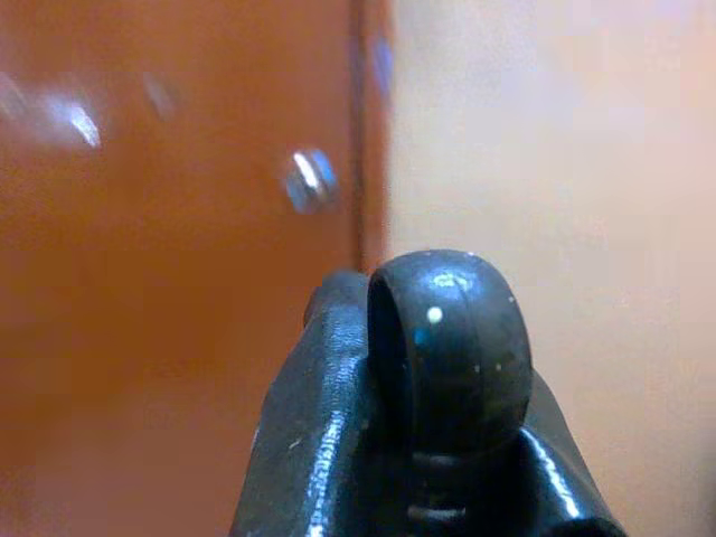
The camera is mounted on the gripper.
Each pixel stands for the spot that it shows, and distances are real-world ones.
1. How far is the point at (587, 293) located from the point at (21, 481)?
~106.5 cm
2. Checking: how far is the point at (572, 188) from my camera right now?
~47.9 cm
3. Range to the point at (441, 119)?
~48.7 cm
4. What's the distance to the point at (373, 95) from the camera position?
~49.5 cm
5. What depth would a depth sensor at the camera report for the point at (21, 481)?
~87.7 cm
